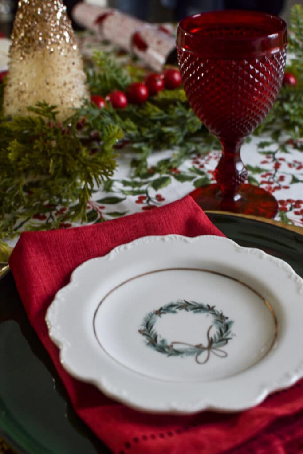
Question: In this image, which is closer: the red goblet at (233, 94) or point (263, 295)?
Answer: point (263, 295)

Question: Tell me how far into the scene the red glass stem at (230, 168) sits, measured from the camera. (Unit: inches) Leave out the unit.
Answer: 25

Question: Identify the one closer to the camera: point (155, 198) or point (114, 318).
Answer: point (114, 318)

